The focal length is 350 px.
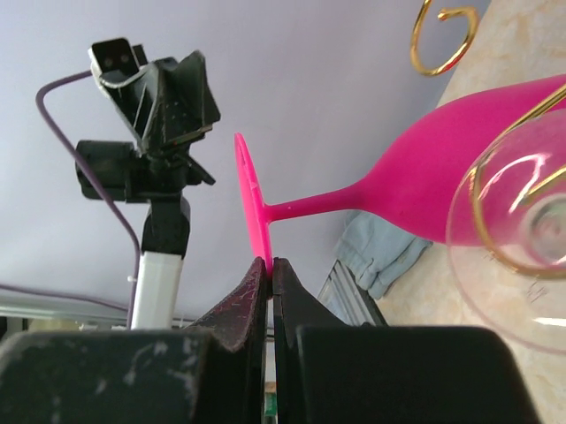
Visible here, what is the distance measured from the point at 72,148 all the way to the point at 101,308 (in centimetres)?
62.0

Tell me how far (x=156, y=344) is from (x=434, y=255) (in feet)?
2.074

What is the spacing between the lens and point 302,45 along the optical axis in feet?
2.050

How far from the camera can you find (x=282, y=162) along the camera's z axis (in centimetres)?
74.4

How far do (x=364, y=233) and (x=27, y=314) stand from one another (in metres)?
0.817

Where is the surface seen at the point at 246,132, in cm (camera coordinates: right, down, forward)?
(-7.3, -16.6, 69.4)

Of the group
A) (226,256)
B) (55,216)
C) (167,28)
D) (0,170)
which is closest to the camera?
(167,28)

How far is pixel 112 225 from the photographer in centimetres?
75.1

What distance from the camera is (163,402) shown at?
0.030m

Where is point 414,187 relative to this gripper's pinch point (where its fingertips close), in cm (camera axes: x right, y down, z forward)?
(6.3, -3.2, 0.7)

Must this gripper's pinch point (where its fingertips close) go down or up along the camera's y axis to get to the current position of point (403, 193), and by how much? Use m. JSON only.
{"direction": "up", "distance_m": 0.030}

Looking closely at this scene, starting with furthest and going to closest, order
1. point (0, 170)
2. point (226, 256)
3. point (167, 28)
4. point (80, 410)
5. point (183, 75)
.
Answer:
point (226, 256) > point (0, 170) > point (167, 28) > point (183, 75) > point (80, 410)

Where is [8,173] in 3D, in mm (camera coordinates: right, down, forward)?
(-523, -79, 652)

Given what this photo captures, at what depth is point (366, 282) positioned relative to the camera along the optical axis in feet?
2.350

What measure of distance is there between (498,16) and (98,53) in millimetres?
598

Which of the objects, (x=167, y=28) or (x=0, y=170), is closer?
(x=167, y=28)

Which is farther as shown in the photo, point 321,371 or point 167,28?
point 167,28

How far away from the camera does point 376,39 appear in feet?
2.098

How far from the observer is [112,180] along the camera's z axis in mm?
408

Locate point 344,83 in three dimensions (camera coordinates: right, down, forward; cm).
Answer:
(12.0, -25.7, 67.4)

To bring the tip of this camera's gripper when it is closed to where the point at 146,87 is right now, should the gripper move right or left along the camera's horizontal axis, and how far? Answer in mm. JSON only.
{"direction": "left", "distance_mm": 113}

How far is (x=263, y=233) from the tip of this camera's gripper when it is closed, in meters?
0.021

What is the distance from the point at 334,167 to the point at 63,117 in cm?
53.7

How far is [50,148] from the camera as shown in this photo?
2.102ft

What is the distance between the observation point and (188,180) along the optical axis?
17.80 inches

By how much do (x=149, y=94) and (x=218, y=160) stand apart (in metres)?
0.418
